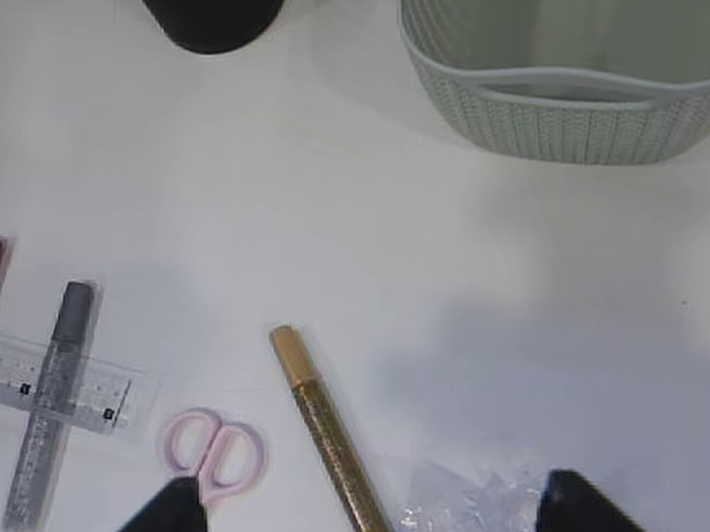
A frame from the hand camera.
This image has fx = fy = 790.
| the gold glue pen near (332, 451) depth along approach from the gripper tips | 210 millimeters |
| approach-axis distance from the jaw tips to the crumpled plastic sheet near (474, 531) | 184 millimeters |
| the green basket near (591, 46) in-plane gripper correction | right: 120 millimeters and up: 37 millimeters |
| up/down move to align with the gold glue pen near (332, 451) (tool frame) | down: 129 millimeters |
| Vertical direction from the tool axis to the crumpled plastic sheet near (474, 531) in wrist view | down |
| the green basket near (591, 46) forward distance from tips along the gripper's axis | 322 millimeters |
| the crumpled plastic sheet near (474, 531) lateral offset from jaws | right: 51 millimeters |
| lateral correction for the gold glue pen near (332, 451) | left: 12 millimeters |
